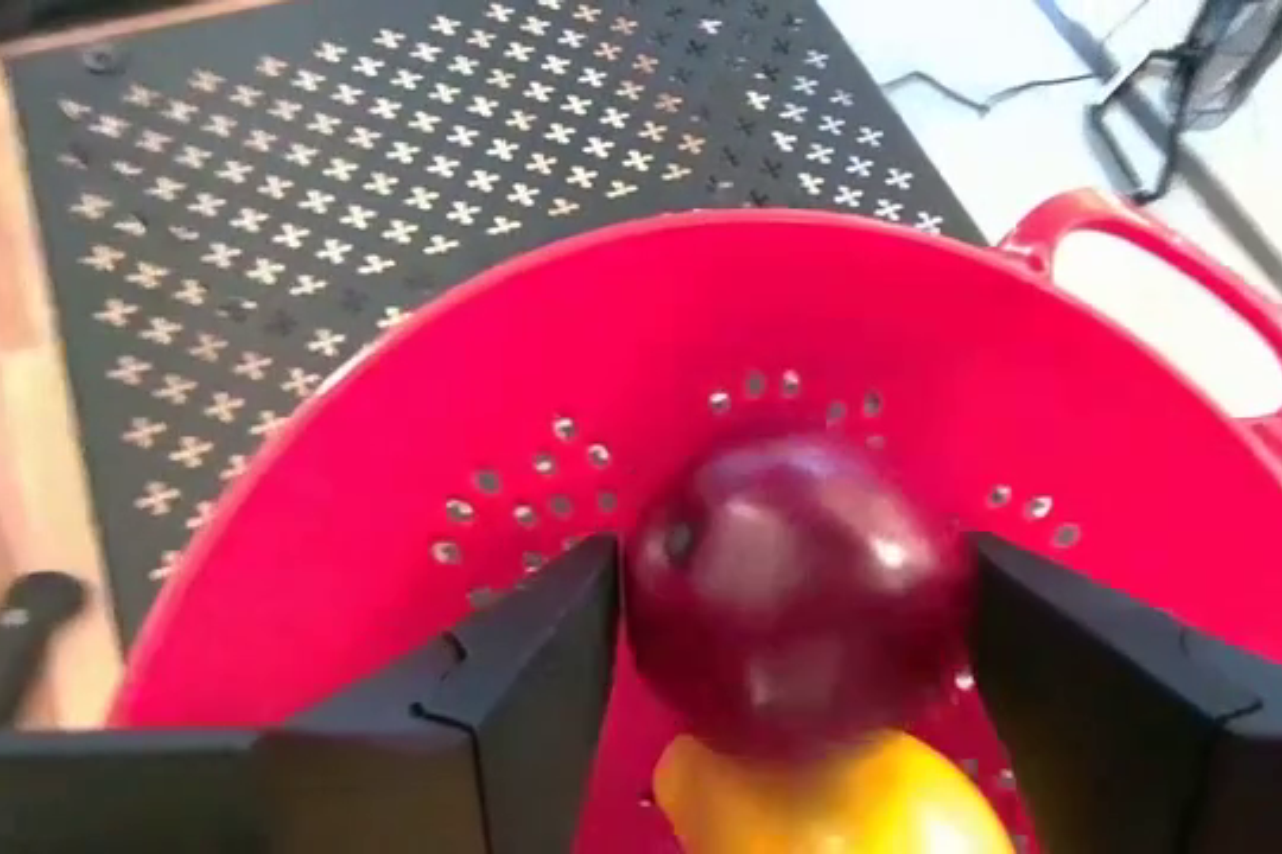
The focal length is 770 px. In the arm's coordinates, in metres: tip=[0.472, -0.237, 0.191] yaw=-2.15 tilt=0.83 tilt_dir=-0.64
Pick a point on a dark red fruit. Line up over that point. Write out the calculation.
Dark red fruit: pixel (801, 596)
Going straight down, the gripper lands at: (804, 561)
Offset right in the image ≈ -0.002 m
Offset up in the image ≈ -0.007 m
Image right, in the arm's axes = (cos(yaw), sin(yaw)) = (cos(-2.15), sin(-2.15)) = (-0.547, -0.837)
Image up, in the arm's axes = (-sin(yaw), cos(yaw)) = (0.837, -0.547)
Move = offset right × image right + offset up × image up = -0.002 × (-0.547, -0.837) + (-0.007) × (0.837, -0.547) = (-0.005, 0.006) m
Target = tip + move = (0.472, -0.237) + (-0.005, 0.006) = (0.467, -0.231) m
Length of the move = √((-0.005)² + 0.006²) = 0.008 m
Lined up before the move (within 0.02 m)? 0.008 < 0.02, so yes
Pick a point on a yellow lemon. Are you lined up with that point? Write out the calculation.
Yellow lemon: pixel (820, 802)
Going straight down, the gripper lands at: (804, 561)
Offset right in the image ≈ 0.003 m
Offset up in the image ≈ -0.030 m
Image right, in the arm's axes = (cos(yaw), sin(yaw)) = (cos(-2.15), sin(-2.15)) = (-0.547, -0.837)
Image up, in the arm's axes = (-sin(yaw), cos(yaw)) = (0.837, -0.547)
Move = offset right × image right + offset up × image up = 0.003 × (-0.547, -0.837) + (-0.030) × (0.837, -0.547) = (-0.027, 0.014) m
Target = tip + move = (0.472, -0.237) + (-0.027, 0.014) = (0.445, -0.223) m
Length of the move = √((-0.027)² + 0.014²) = 0.030 m
Lined up (within 0.02 m)? 0.030 ≥ 0.02, so no
